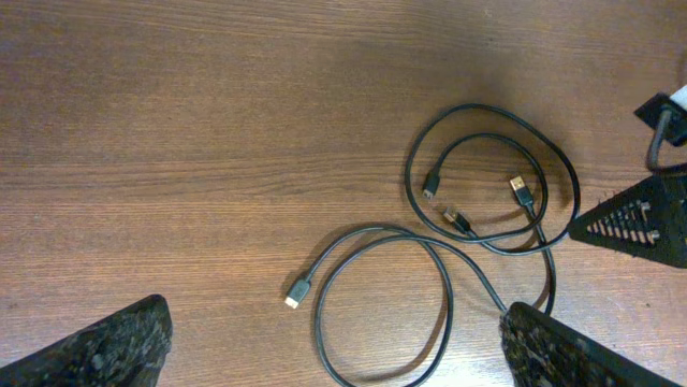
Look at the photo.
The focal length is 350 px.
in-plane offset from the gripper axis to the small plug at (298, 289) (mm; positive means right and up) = (-41, -145)
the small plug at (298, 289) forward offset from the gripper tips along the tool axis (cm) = 17.5
